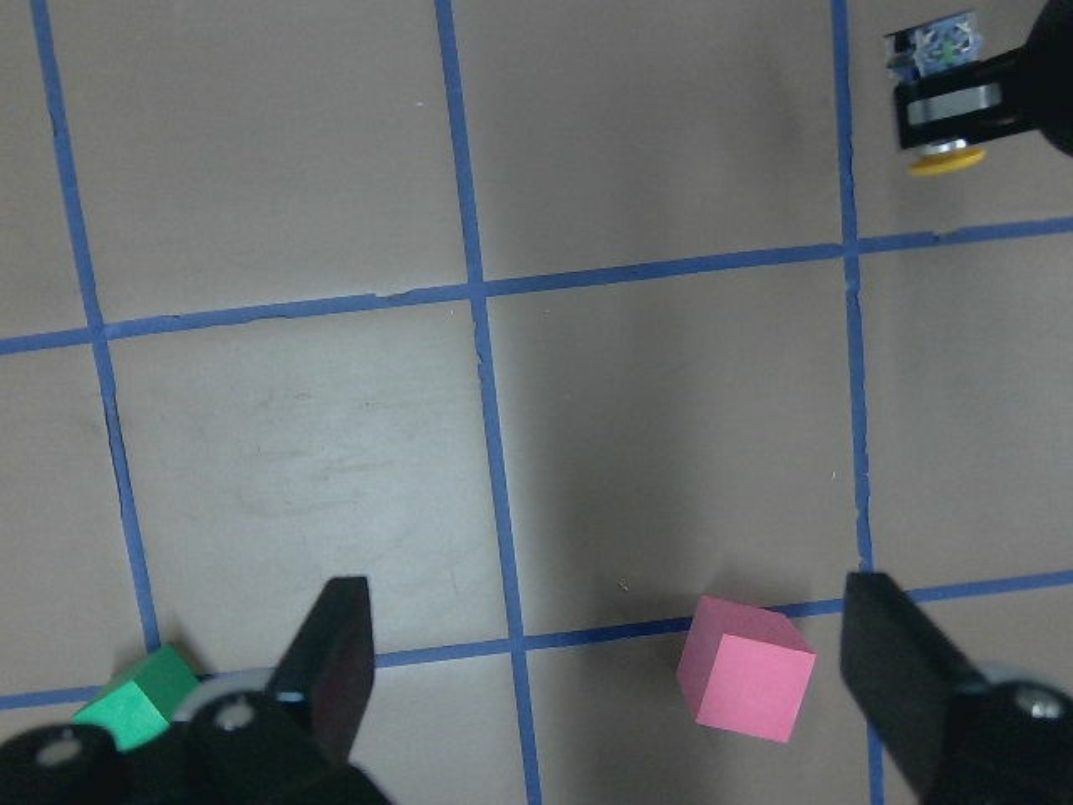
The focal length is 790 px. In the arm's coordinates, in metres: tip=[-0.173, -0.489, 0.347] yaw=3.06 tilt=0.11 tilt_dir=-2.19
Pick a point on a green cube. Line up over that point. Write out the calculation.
Green cube: pixel (136, 705)
Going straight down, the gripper lands at: (551, 397)
Gap right in the picture ≈ -0.255 m
Gap up in the picture ≈ -0.177 m
Picture right, in the arm's axes = (cos(yaw), sin(yaw)) = (cos(3.06), sin(3.06)) = (-0.997, 0.082)
Picture up, in the arm's axes = (-sin(yaw), cos(yaw)) = (-0.082, -0.997)
Move = gap right * picture right + gap up * picture up = -0.255 * (-0.997, 0.082) + (-0.177) * (-0.082, -0.997) = (0.269, 0.156) m
New position = tip + move = (-0.173, -0.489) + (0.269, 0.156) = (0.096, -0.333) m
Distance to move = sqrt(0.269^2 + 0.156^2) = 0.311 m
Lined up before the move (within 0.02 m)? 0.311 >= 0.02, so no
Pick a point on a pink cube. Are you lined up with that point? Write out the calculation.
Pink cube: pixel (746, 663)
Going straight down, the gripper lands at: (551, 397)
Gap right in the picture ≈ 0.114 m
Gap up in the picture ≈ -0.157 m
Picture right, in the arm's axes = (cos(yaw), sin(yaw)) = (cos(3.06), sin(3.06)) = (-0.997, 0.082)
Picture up, in the arm's axes = (-sin(yaw), cos(yaw)) = (-0.082, -0.997)
Move = gap right * picture right + gap up * picture up = 0.114 * (-0.997, 0.082) + (-0.157) * (-0.082, -0.997) = (-0.101, 0.166) m
New position = tip + move = (-0.173, -0.489) + (-0.101, 0.166) = (-0.274, -0.323) m
Distance to move = sqrt((-0.101)^2 + 0.166^2) = 0.194 m
Lined up (within 0.02 m)? 0.194 >= 0.02, so no
